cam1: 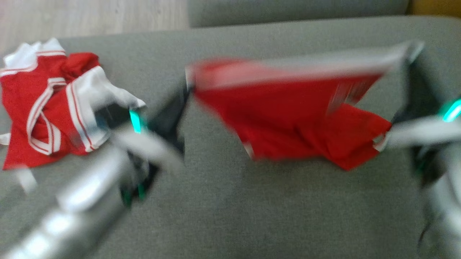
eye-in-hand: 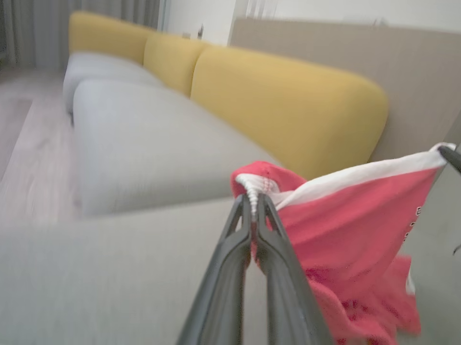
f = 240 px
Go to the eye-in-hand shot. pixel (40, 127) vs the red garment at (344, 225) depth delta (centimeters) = 124.8
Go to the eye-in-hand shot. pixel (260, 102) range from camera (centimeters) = 98.5
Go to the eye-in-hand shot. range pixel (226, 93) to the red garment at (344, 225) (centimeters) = 112.2
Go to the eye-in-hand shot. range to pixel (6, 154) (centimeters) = 112.3
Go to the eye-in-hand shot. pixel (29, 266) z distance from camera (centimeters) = 24.8
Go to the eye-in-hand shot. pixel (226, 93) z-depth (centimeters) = 121.3
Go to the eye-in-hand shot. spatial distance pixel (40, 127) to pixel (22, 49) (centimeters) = 196.7
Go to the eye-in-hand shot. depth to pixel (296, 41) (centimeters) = 123.5
